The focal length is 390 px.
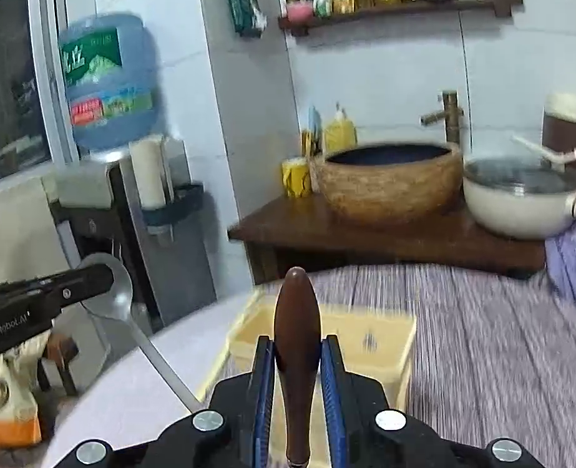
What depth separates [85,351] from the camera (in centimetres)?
116.7

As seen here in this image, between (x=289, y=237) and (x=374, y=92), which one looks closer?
(x=289, y=237)

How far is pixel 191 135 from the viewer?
1.07 meters

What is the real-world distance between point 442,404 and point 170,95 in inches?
41.12

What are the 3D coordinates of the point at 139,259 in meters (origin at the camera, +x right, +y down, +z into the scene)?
(-0.407, 0.069, 0.998)

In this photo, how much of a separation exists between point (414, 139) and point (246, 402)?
118.8cm

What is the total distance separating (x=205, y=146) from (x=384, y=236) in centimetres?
56.3

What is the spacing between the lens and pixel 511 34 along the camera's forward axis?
0.86 m

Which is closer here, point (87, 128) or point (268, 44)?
point (87, 128)

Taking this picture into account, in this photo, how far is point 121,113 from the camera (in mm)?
932

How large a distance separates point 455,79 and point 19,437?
1364 millimetres

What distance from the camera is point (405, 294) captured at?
0.60 metres

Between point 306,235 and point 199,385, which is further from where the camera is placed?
point 306,235

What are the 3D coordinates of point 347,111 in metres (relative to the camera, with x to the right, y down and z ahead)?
(0.195, -0.409, 1.225)

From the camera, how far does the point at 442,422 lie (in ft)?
1.14

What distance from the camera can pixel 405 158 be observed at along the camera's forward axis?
1.06 meters

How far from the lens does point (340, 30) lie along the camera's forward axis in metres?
1.12
